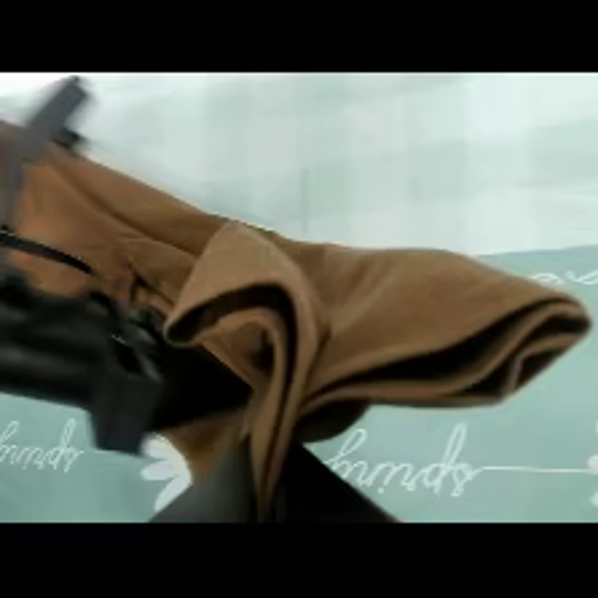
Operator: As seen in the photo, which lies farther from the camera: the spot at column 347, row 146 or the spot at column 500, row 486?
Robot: I'd go with the spot at column 347, row 146.
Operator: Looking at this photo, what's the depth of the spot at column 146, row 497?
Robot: That's 46.6 centimeters.
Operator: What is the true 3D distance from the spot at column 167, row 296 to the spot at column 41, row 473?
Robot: 19.4 centimeters or so.
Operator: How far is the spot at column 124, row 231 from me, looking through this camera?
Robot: It's 48.8 centimeters away.
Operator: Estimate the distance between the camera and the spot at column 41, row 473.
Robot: It's about 50.6 centimeters away.
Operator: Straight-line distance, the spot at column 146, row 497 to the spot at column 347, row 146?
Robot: Around 30.6 centimeters, point to point.
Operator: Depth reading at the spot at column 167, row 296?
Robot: Around 47.2 centimeters.
